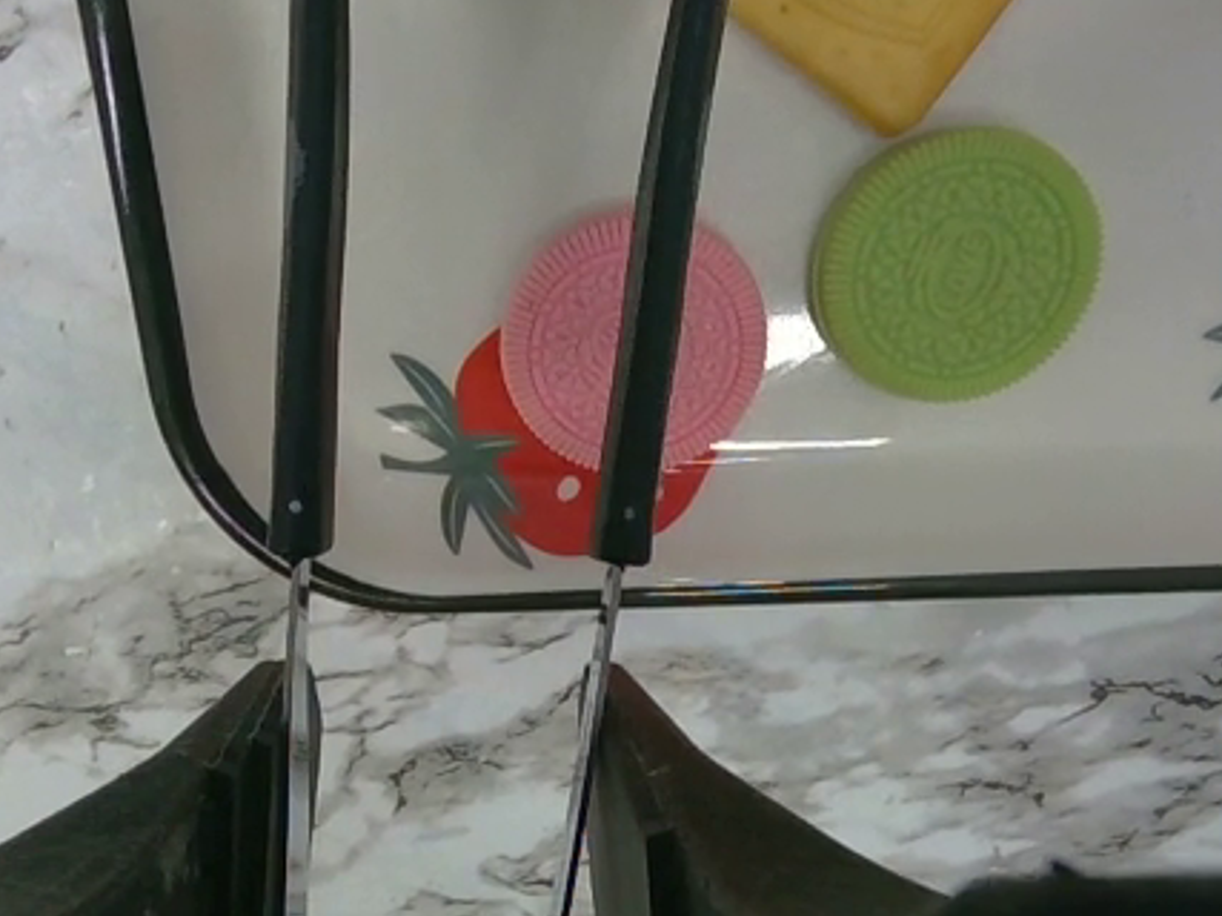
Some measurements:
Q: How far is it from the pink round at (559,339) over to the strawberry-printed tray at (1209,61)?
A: approx 4.3 inches
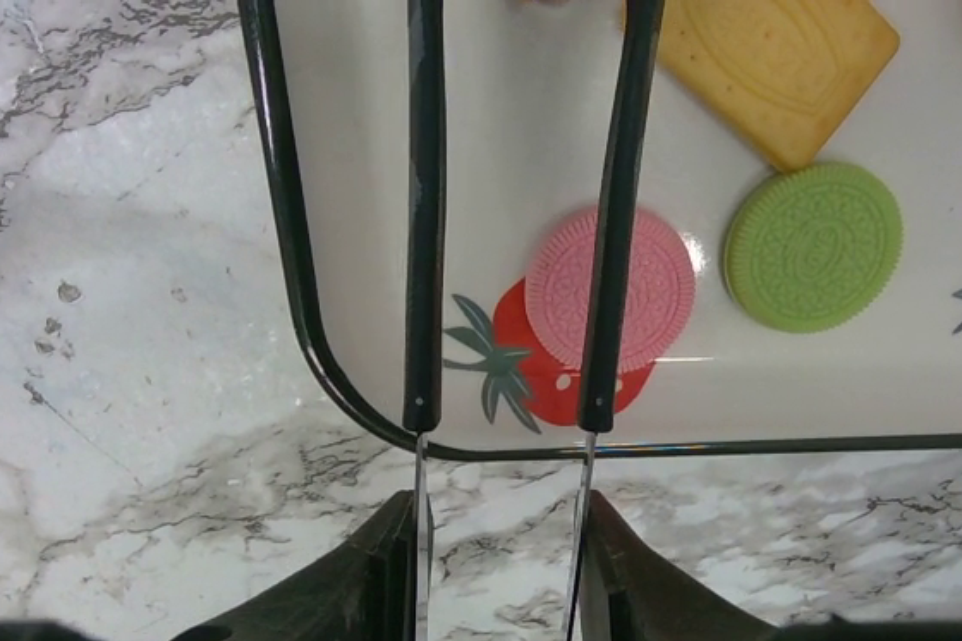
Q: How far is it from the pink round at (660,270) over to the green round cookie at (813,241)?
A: approx 1.5 inches
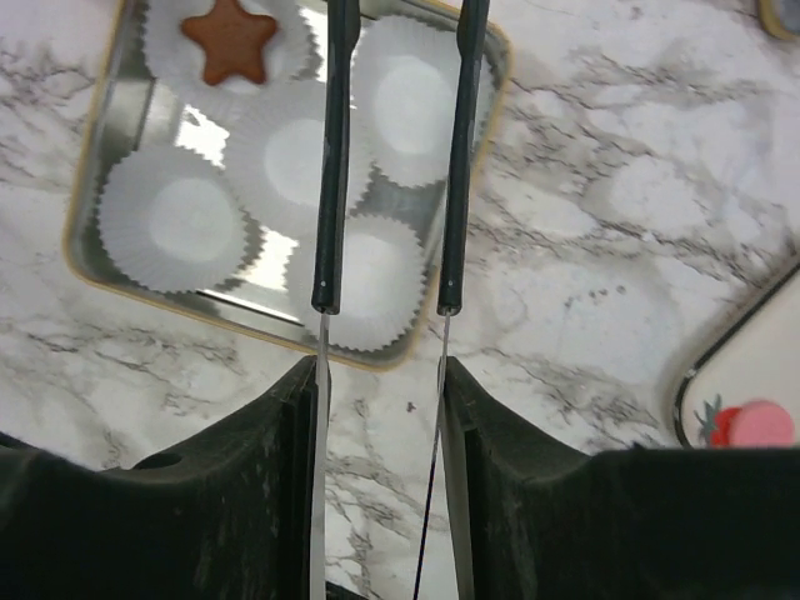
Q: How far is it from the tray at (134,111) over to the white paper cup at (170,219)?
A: approx 2.3 inches
